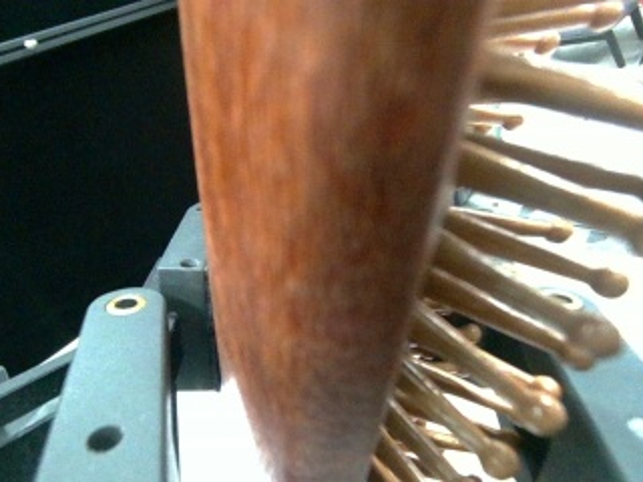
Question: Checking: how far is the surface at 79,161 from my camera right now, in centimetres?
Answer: Roughly 108.2 centimetres.

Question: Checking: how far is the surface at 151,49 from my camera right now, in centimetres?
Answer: Roughly 112.9 centimetres.

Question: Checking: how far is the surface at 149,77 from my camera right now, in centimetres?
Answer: Roughly 114.1 centimetres.

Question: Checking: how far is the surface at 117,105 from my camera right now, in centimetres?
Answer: Roughly 110.4 centimetres.

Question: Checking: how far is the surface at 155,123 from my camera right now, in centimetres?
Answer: Roughly 118.6 centimetres.

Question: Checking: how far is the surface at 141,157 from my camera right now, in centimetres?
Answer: Roughly 118.3 centimetres.

